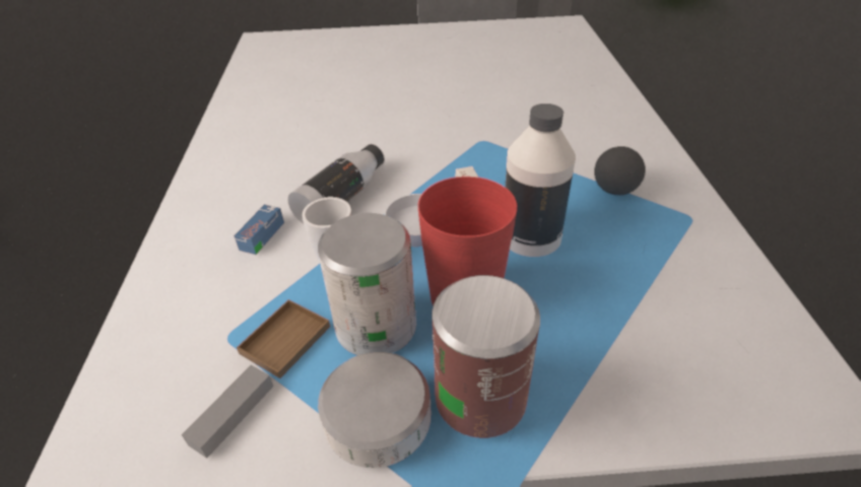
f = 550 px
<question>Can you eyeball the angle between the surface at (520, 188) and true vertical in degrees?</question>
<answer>0</answer>
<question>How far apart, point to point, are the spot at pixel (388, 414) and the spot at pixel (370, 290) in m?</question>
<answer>0.093</answer>
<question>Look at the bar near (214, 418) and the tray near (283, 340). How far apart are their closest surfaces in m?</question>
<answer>0.008</answer>
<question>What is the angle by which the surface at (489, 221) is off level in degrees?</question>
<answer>86</answer>
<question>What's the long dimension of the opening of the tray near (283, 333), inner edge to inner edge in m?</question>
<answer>0.064</answer>
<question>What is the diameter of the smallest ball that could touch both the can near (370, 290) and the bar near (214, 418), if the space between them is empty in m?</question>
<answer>0.066</answer>
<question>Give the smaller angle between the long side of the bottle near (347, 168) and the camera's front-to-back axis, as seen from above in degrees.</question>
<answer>34</answer>
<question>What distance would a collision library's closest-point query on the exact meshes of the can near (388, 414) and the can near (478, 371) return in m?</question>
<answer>0.005</answer>
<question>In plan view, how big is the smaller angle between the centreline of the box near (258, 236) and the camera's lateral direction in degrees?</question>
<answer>70</answer>
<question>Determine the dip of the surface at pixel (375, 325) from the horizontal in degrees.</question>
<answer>90</answer>
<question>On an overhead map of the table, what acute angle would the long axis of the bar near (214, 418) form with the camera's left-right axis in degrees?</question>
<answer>59</answer>
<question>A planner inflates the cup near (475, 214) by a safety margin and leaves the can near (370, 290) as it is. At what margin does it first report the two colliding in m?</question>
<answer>0.014</answer>
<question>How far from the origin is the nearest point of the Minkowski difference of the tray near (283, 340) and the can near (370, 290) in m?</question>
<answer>0.006</answer>
